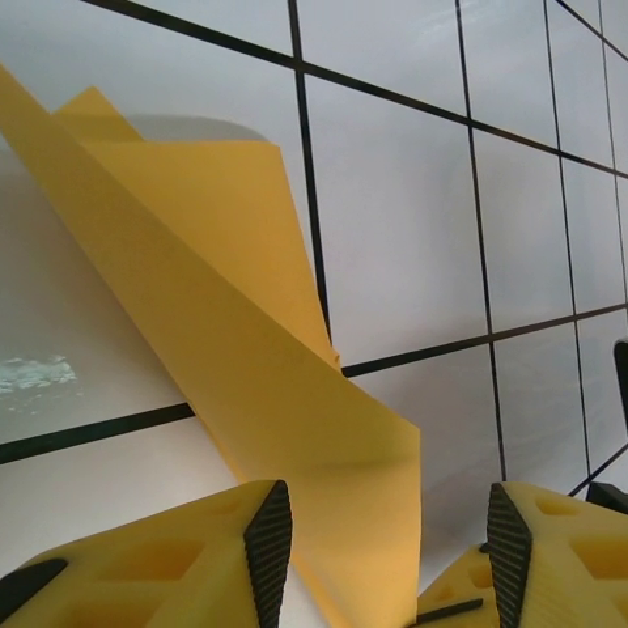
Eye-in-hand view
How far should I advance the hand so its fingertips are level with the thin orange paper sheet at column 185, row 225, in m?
Approximately 0.052 metres.
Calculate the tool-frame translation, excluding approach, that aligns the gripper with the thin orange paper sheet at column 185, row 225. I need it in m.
Left: 0.049 metres / up: 0.037 metres.
